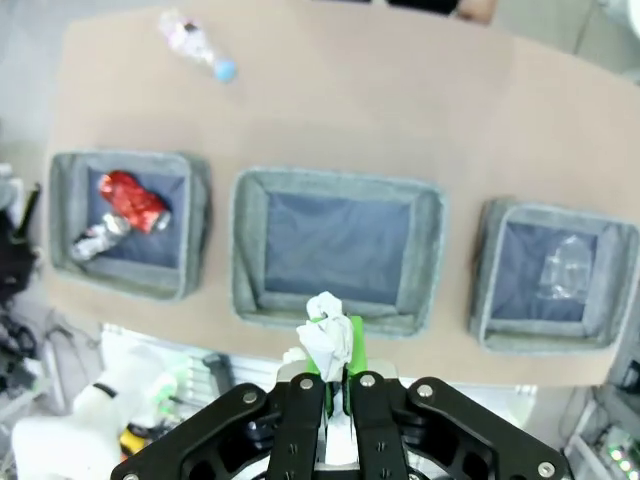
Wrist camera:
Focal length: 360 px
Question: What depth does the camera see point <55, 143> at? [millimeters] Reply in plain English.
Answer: Approximately 570 mm.

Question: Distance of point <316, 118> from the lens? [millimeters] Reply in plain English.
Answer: 529 mm or so.

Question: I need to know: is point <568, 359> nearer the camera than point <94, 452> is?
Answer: No.

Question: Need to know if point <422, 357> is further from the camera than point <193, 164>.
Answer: Yes.

